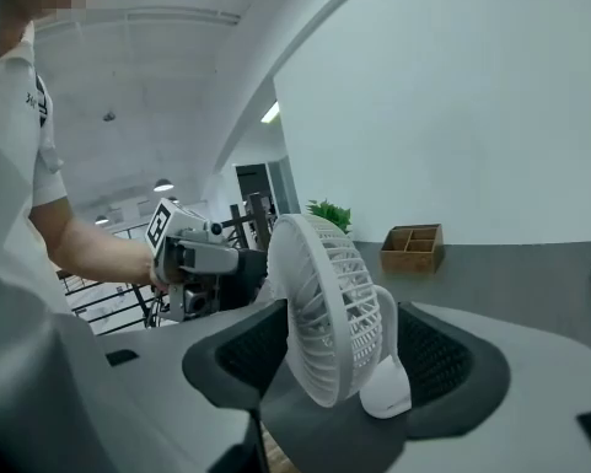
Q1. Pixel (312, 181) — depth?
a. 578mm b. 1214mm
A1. b

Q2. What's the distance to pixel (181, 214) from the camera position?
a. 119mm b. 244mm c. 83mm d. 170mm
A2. b

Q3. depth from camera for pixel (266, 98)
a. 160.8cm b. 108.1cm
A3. a

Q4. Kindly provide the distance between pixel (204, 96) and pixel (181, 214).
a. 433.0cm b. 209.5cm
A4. a

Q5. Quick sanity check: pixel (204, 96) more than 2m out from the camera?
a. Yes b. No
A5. a

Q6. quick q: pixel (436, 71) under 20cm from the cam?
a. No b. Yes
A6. a

